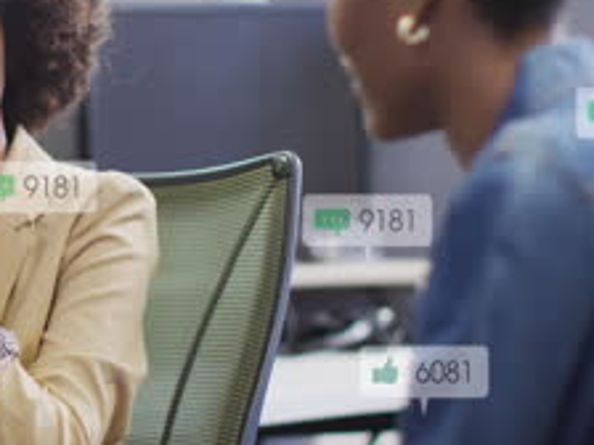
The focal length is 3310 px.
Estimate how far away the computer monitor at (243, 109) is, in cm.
443.3
